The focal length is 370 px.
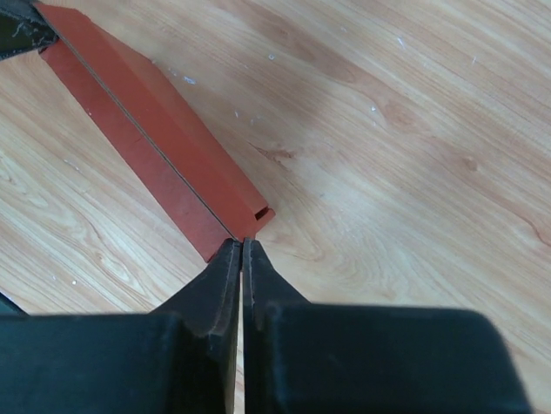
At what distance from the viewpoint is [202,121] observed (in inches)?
9.31

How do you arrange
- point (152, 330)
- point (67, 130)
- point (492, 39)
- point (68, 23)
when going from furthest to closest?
point (67, 130) > point (492, 39) > point (68, 23) > point (152, 330)

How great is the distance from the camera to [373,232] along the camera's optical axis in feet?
0.771

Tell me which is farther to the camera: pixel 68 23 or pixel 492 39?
pixel 492 39

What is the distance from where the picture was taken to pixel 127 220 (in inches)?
9.79

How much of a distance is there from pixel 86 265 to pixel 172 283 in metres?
0.066

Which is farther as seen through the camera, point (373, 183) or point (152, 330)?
point (373, 183)

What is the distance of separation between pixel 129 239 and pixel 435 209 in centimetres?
19.8

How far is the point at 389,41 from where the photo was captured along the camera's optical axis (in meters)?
0.222

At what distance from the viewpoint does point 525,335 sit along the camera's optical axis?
0.767ft

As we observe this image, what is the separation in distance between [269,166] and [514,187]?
5.54 inches

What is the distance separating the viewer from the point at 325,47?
22.5cm

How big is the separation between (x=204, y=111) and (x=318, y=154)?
0.077m

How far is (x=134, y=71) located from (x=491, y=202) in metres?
0.207

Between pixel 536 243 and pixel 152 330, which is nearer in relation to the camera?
pixel 152 330

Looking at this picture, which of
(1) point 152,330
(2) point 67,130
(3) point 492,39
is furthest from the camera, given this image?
(2) point 67,130

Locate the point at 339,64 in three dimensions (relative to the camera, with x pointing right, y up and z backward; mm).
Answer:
(38, 84, -226)

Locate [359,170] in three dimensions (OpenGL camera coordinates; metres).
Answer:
(0.050, 0.022, -0.231)

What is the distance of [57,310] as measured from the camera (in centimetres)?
26.2

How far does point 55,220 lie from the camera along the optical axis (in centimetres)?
25.4

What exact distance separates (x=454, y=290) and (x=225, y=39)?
0.681 ft

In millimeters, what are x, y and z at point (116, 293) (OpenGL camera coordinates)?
(-113, -61, -256)

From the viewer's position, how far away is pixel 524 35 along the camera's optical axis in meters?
0.215
